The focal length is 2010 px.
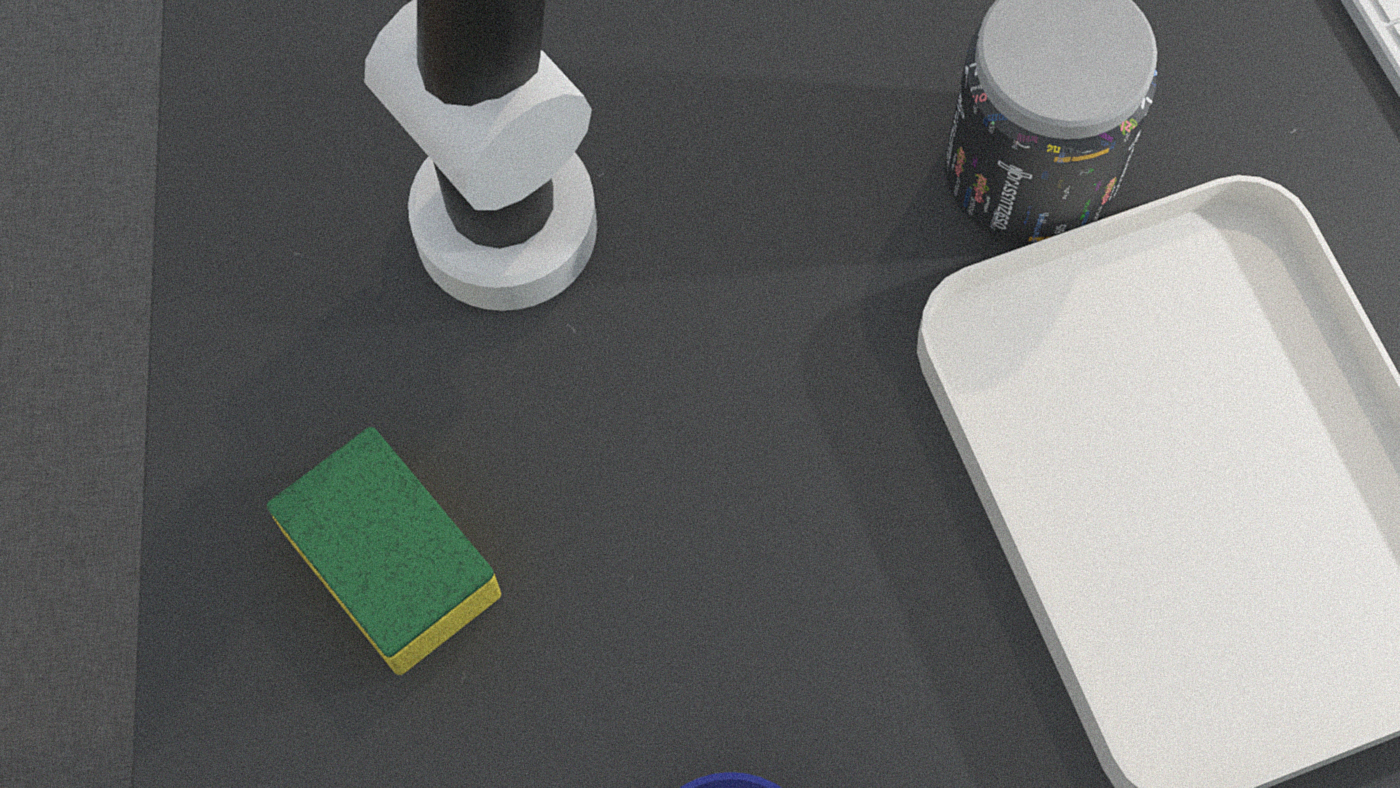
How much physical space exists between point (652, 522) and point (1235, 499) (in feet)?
0.917

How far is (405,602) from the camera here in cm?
91.1

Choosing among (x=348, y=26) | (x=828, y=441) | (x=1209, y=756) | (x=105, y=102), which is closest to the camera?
(x=1209, y=756)

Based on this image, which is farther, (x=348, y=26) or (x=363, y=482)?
(x=348, y=26)

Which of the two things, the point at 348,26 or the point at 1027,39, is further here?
the point at 348,26

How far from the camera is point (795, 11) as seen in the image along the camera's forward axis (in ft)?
3.517

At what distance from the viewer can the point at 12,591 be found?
1799 millimetres

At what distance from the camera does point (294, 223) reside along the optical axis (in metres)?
1.027

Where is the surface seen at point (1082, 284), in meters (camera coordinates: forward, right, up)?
(1.007, 0.191, 0.055)

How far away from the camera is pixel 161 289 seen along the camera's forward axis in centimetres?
101.4

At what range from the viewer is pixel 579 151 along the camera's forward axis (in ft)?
3.416

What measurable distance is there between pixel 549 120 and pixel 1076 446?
0.303 meters

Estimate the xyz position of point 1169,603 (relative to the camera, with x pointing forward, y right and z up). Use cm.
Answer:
(94.4, 22.0, -9.8)

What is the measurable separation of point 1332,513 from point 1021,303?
18.0 centimetres

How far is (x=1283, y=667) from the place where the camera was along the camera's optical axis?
3.059 ft

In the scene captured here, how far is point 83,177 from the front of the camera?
1956mm

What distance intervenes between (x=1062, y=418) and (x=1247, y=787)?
0.646 ft

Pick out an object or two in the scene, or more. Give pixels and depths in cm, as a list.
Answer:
- jar [1049,114]: 90.9 cm
